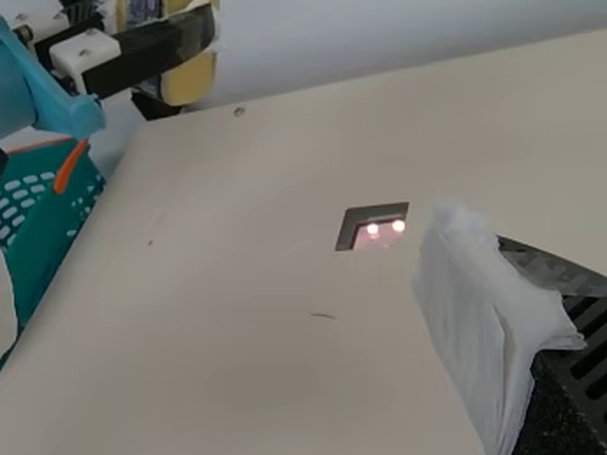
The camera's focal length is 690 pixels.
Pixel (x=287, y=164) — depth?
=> 73.9 centimeters
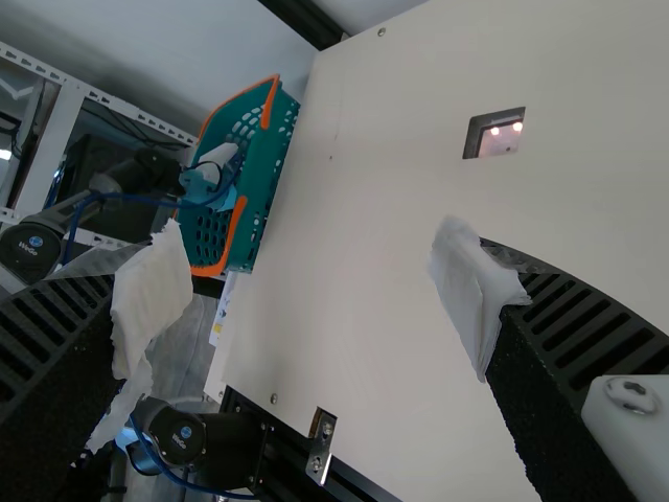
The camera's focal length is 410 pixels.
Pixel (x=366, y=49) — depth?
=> 63.5 centimeters
